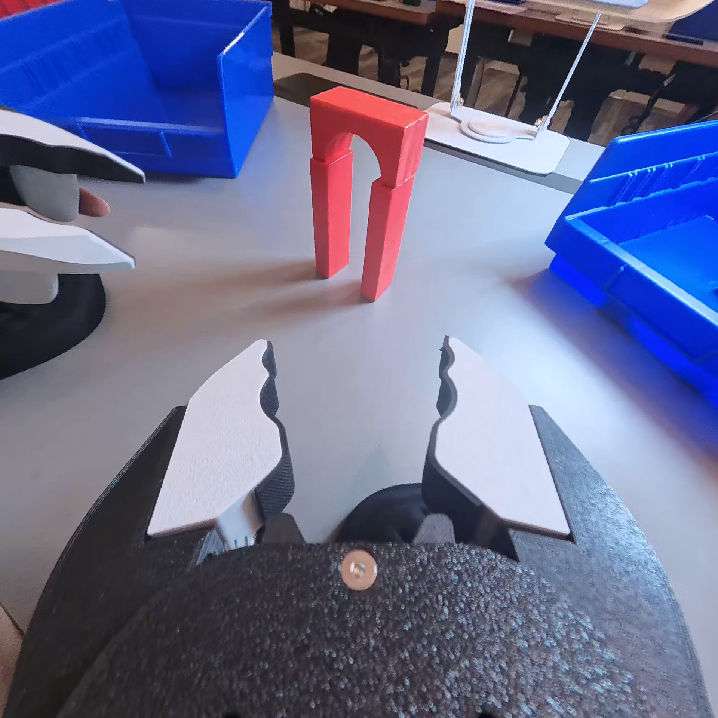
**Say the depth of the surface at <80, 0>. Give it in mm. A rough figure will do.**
~353 mm

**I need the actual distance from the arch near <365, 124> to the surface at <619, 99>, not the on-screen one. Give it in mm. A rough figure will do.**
~3332 mm

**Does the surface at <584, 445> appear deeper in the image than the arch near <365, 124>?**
yes

